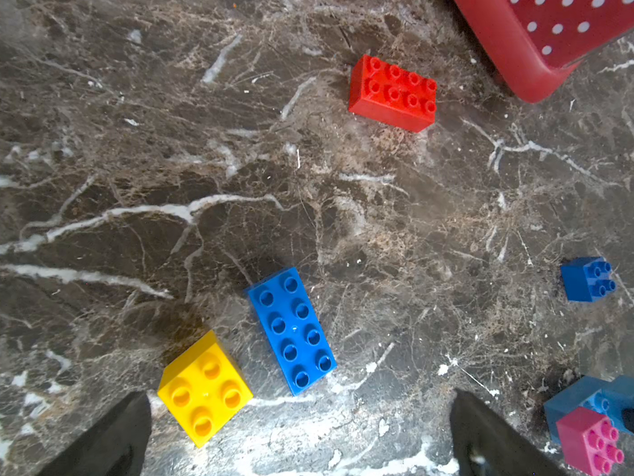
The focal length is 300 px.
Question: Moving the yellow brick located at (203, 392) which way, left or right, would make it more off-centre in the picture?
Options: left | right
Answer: left

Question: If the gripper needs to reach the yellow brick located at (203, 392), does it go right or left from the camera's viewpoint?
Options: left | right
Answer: left

